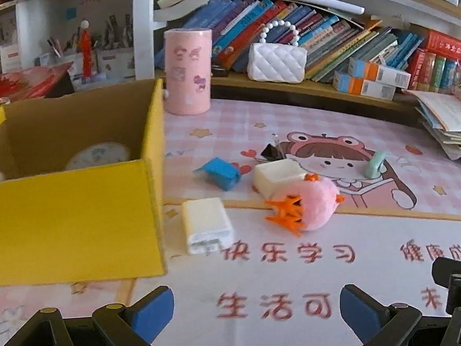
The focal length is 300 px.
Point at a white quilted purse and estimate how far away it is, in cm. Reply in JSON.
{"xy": [277, 58], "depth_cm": 59.2}
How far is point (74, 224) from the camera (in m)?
0.20
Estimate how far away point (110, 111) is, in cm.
35.2
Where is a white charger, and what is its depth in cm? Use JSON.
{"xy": [206, 225], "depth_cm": 28.4}
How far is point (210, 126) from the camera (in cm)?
51.1
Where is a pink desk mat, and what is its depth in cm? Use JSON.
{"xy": [338, 273], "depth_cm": 28.5}
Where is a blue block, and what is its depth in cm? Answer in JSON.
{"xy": [220, 173], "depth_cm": 35.8}
